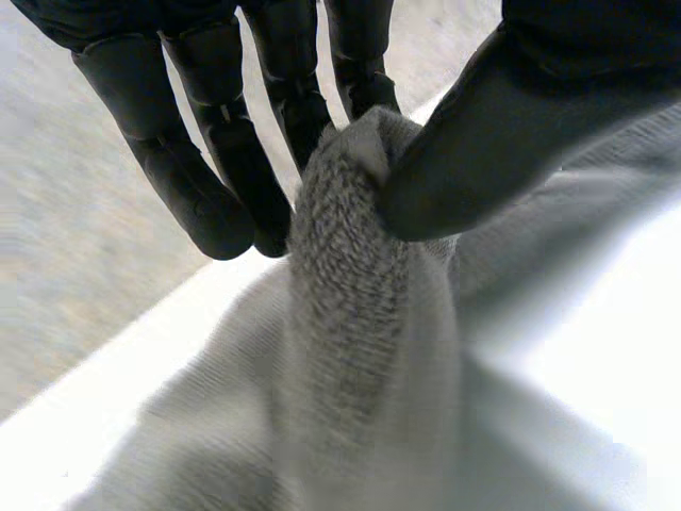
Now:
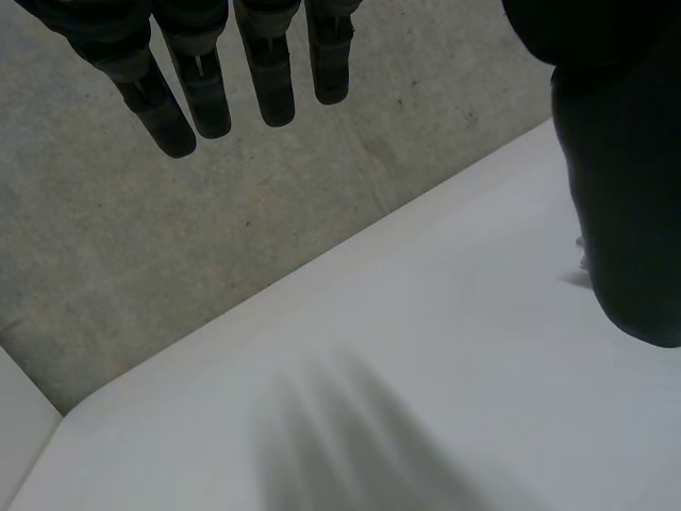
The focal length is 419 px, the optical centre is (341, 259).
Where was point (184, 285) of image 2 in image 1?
[36, 330]
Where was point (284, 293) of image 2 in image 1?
[152, 326]
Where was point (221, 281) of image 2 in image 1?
[84, 318]
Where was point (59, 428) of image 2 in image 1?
out of view
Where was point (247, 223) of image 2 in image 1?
[105, 247]
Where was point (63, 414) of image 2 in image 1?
out of view
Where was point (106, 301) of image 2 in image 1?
out of view
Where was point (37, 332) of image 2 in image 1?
out of view
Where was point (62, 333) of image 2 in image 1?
out of view
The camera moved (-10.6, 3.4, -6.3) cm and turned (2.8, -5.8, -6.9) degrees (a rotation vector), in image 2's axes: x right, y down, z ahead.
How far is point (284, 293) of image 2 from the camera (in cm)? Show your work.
Same point in image 1: (152, 326)
Lens distortion: small
Without the rotation = (152, 326) rotated by (-2.8, 5.8, 6.9) degrees = (192, 324)
Shift in x = 192 - 284 = -92 px
Pixels from centre = 192 - 341 = -149 px
Depth = (focal length · move right - pixels from centre · move ahead) / shift = (419 · (-10.6) - (-149) · (-6.3)) / (-92) = (-4441.4 - 938.7) / (-92) = -5380.1 / (-92) = 58.5 cm
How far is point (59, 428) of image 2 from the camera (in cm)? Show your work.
Same point in image 1: out of view, so can't triangulate
Depth by eye ≈ 53.6 cm
